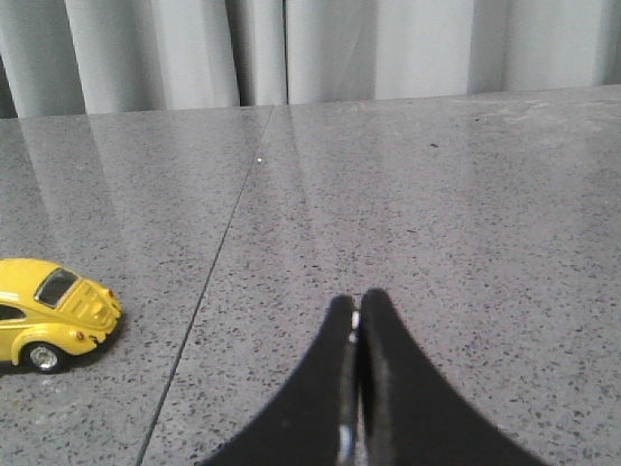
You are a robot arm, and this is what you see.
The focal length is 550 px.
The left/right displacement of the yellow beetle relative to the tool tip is 13.6cm left.
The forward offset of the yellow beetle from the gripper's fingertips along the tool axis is 11.3cm.
